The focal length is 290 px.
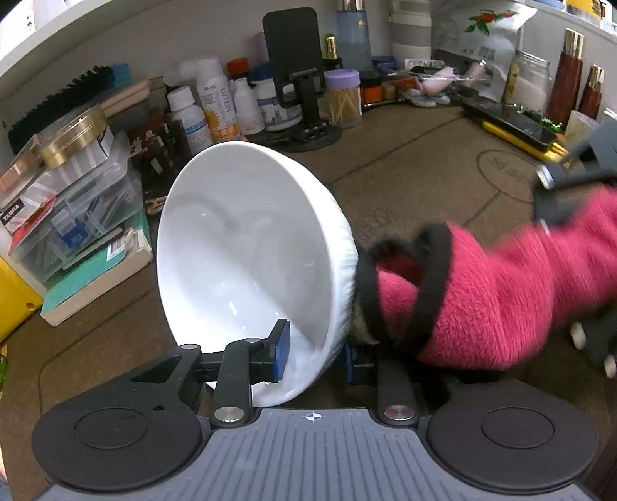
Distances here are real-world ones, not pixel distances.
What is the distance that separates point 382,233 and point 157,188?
0.772 feet

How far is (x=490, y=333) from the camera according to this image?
68mm

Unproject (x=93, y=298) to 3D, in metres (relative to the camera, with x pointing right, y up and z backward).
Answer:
(-0.211, -0.037, -0.214)

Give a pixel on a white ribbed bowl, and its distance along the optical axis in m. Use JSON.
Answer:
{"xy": [246, 246], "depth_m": 0.155}

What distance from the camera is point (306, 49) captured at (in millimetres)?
258

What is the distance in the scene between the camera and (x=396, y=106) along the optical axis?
37.7 cm

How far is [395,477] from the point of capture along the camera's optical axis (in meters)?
0.04

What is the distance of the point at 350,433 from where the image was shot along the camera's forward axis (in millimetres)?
52

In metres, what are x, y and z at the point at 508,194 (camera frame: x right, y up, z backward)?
(0.201, 0.069, -0.241)

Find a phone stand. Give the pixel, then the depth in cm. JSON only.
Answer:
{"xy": [297, 77], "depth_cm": 27.3}

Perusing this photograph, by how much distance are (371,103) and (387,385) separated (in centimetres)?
41.0

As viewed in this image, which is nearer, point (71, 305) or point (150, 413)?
point (150, 413)

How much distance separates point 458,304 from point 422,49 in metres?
0.54

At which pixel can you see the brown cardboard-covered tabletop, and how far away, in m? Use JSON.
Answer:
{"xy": [405, 162], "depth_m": 0.285}

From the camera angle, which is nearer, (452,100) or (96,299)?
(96,299)

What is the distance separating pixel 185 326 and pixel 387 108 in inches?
15.51

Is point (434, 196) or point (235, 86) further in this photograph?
point (235, 86)

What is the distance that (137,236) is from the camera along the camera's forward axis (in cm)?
23.6

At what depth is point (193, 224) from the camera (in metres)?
0.15

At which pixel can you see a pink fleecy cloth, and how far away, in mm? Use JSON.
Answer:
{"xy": [501, 293], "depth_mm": 73}

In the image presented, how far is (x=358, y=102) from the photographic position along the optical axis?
0.33 meters
